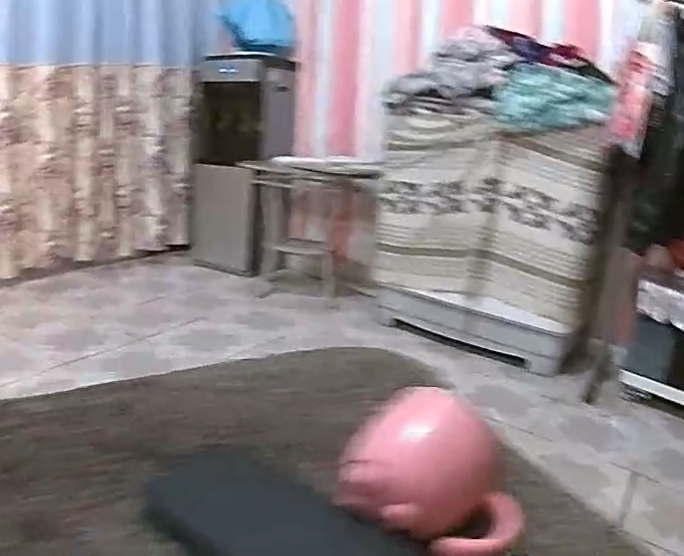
true distance the spot at (x=247, y=333) to the spot at (x=20, y=379) = 79 centimetres
true distance the spot at (x=210, y=484) to the spot at (x=576, y=511) = 23 centimetres
true distance the spot at (x=485, y=353) to the spot at (x=32, y=317) = 164 centimetres
distance camera to the spot at (x=485, y=353) = 214 centimetres
the spot at (x=210, y=484) distance from viewpoint = 33 centimetres
greater camera distance (the spot at (x=20, y=379), the spot at (x=576, y=511)) = The spot at (x=20, y=379)
